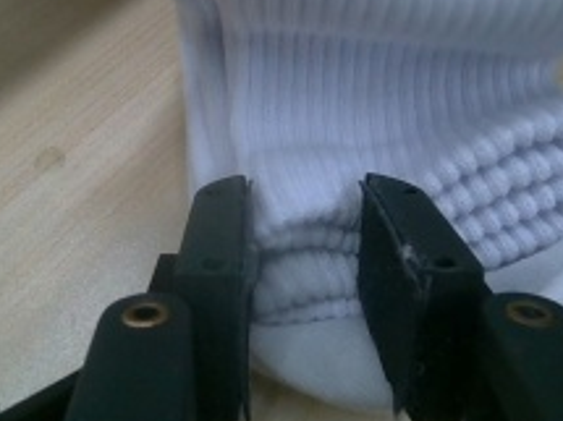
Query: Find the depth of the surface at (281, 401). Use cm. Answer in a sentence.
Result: It's 10.3 cm away.
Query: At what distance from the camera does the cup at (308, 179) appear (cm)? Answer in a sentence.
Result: I don't see the cup anywhere in the frame.
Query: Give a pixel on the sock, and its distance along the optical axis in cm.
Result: (404, 43), 9.2 cm
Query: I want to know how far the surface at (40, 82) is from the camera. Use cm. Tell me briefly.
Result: Depth: 13.0 cm.
